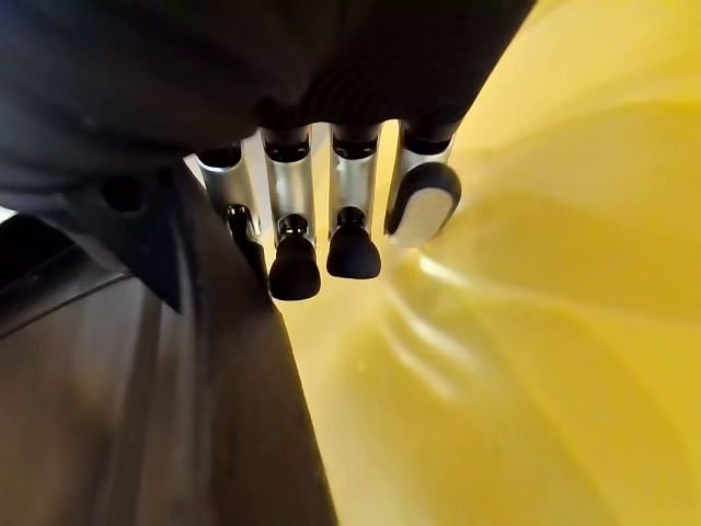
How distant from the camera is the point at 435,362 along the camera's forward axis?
0.622 ft

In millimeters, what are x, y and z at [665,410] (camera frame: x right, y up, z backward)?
(124, -49, -128)

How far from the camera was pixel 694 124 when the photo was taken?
14.5 centimetres

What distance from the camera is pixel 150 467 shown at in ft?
0.22

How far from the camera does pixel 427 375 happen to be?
0.19 metres

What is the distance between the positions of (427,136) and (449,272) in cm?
12.6

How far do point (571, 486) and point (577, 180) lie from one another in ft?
0.45

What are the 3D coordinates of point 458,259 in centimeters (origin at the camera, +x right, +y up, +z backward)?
(7.2, 1.2, -20.1)

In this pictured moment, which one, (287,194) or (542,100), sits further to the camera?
(542,100)

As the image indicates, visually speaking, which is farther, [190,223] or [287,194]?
[287,194]

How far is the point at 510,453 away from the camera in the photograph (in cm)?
15.5

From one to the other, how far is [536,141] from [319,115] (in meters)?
0.17

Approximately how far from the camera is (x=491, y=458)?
0.524ft

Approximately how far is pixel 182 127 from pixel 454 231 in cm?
17.6

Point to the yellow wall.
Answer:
[570,330]

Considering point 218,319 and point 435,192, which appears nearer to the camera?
point 218,319

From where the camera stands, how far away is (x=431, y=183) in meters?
0.10

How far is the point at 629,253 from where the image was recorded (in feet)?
0.49
